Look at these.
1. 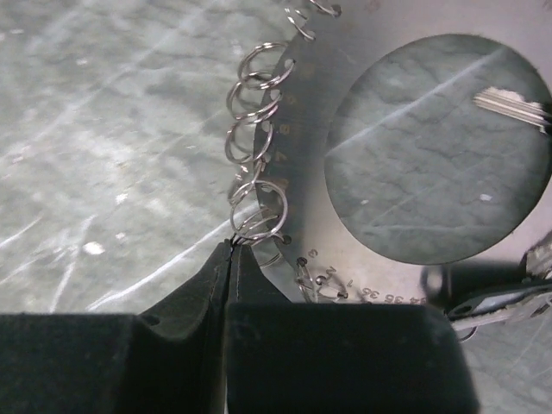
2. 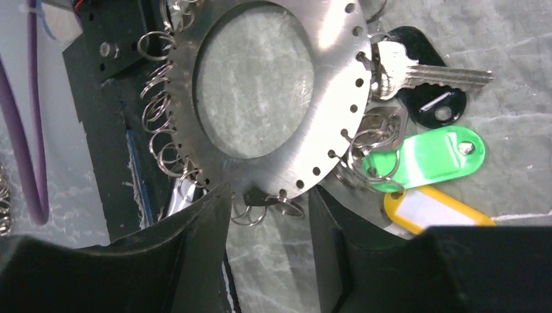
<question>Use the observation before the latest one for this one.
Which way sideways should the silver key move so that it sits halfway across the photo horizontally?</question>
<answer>left</answer>
